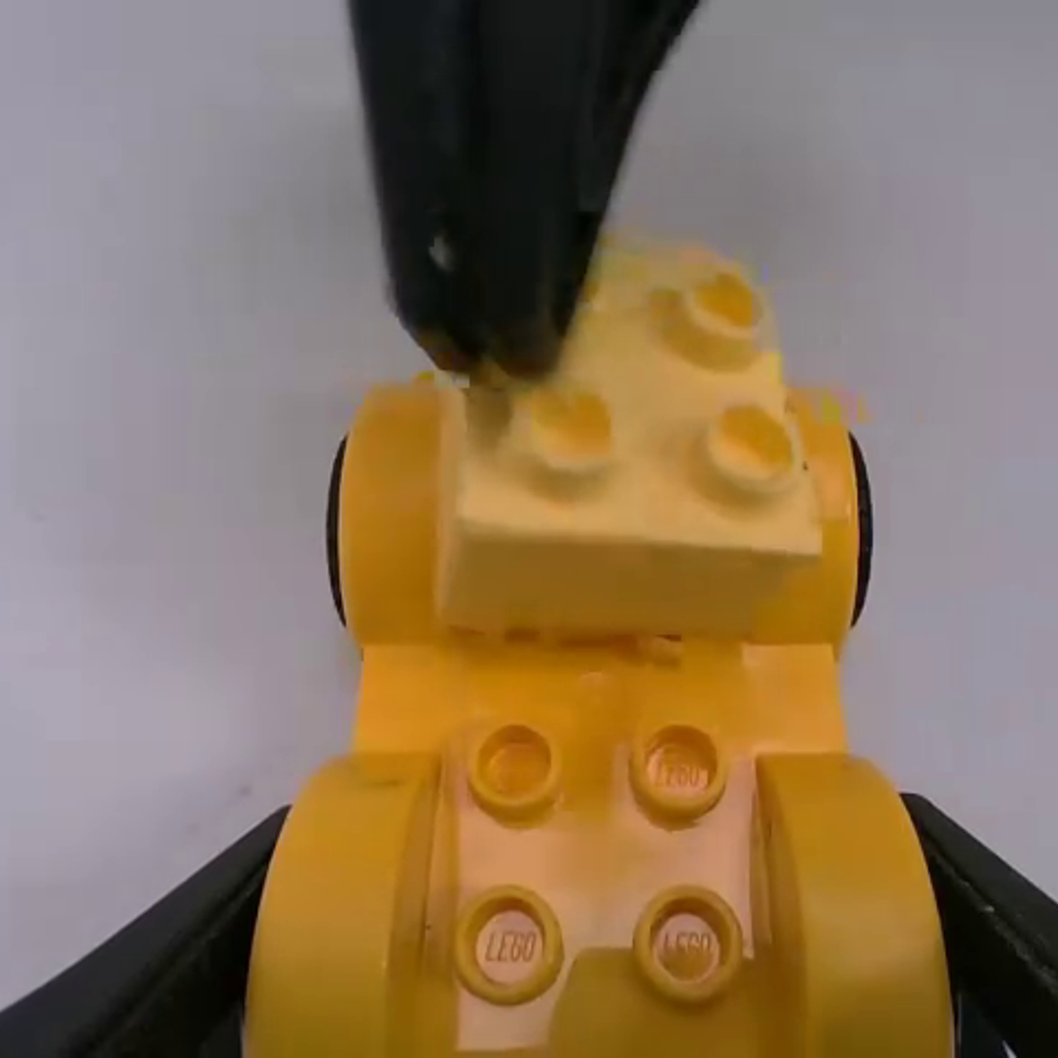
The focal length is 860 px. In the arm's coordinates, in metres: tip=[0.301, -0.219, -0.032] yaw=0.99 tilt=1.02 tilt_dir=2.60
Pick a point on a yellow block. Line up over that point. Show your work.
Yellow block: at (640, 576)
Spot straight below the gripper: (598, 849)
Gap right in the picture ~ 0.006 m
Gap up in the picture ~ 0.017 m
Picture right, in the arm's axes = (cos(yaw), sin(yaw)) = (cos(0.99), sin(0.99)) = (0.549, 0.836)
Picture up, in the arm's axes = (-sin(yaw), cos(yaw)) = (-0.836, 0.549)
Move = gap right * picture right + gap up * picture up = 0.006 * (0.549, 0.836) + 0.017 * (-0.836, 0.549) = (-0.011, 0.014) m
New position = tip + move = (0.301, -0.219) + (-0.011, 0.014) = (0.290, -0.205) m
Length of the move = sqrt((-0.011)**2 + 0.014**2) = 0.018 m
Lined up already (within 0.02 m)? 0.018 < 0.02, so yes
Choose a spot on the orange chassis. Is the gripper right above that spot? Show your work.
Orange chassis: at (600, 671)
Spot straight below the gripper: (598, 849)
Gap right in the picture ~ 0.001 m
Gap up in the picture ~ 0.015 m
Picture right, in the arm's axes = (cos(yaw), sin(yaw)) = (cos(0.99), sin(0.99)) = (0.549, 0.836)
Picture up, in the arm's axes = (-sin(yaw), cos(yaw)) = (-0.836, 0.549)
Move = gap right * picture right + gap up * picture up = 0.001 * (0.549, 0.836) + 0.015 * (-0.836, 0.549) = (-0.012, 0.009) m
New position = tip + move = (0.301, -0.219) + (-0.012, 0.009) = (0.289, -0.210) m
Length of the move = sqrt((-0.012)**2 + 0.009**2) = 0.015 m
Lined up (within 0.02 m)? 0.015 < 0.02, so yes
